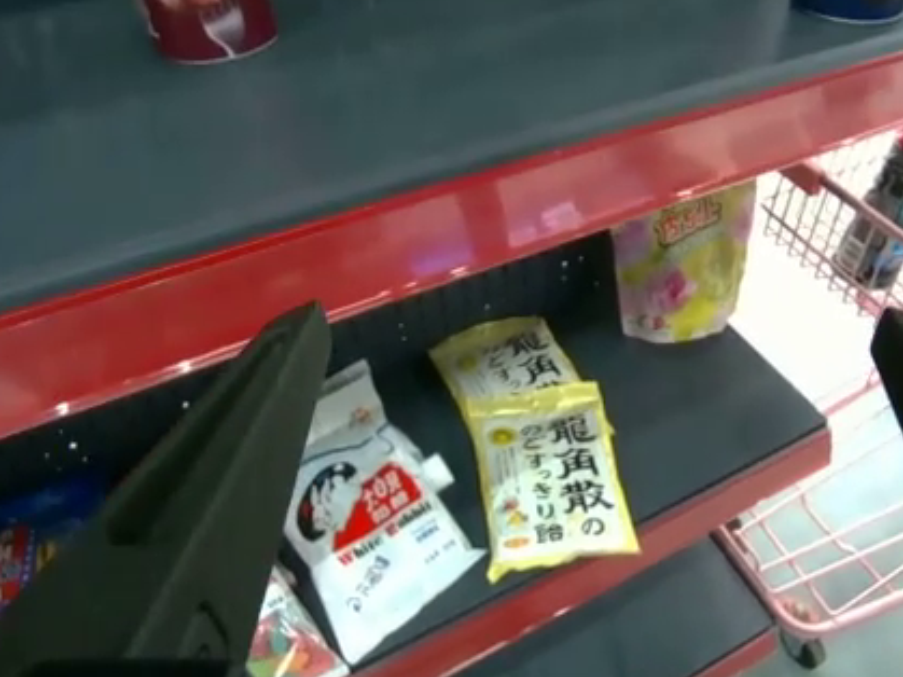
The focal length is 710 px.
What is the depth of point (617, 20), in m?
0.381
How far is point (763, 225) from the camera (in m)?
0.791
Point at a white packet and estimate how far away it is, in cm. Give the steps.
Pixel: (373, 533)
Opposite edges: (293, 546), (423, 475)
Apparent size = √((423 − 293)² + (546 − 475)²) = 148 px
Actual size ≈ 12.0 cm
Depth = focal length × actual size / apparent size = 710 × 12.0 / 148 = 57.6 cm
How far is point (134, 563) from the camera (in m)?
0.073
